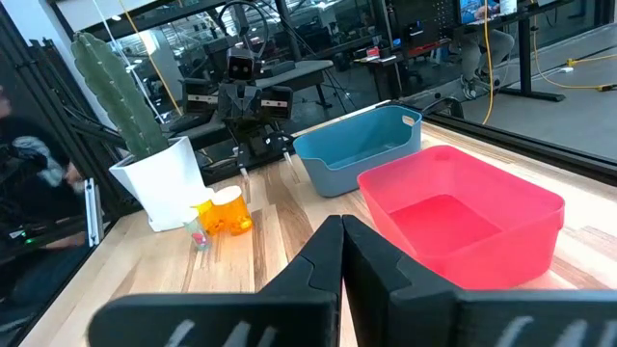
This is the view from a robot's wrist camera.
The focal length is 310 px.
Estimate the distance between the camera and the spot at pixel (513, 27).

300.8cm.

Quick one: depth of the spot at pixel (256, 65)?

57.4cm.

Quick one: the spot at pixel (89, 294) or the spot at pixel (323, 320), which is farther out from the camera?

That's the spot at pixel (89, 294).

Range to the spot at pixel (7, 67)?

I'd say 58.8cm.

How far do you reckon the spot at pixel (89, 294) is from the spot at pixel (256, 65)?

Roughly 45.7cm in a straight line.

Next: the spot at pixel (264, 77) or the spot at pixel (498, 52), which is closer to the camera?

The spot at pixel (264, 77) is in front.

